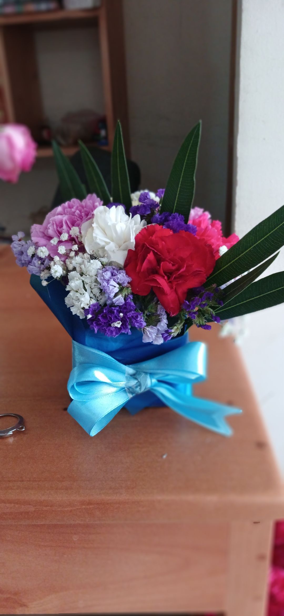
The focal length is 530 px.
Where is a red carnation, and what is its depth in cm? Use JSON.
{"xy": [168, 265], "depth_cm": 37.8}
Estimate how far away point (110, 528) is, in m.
0.448
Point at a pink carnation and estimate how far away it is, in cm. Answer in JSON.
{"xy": [64, 223], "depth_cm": 41.8}
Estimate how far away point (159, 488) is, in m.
0.415
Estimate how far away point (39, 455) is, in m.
0.441
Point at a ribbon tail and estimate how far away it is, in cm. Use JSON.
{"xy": [197, 409], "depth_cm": 47.5}
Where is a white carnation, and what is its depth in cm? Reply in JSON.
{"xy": [111, 233], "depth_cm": 39.3}
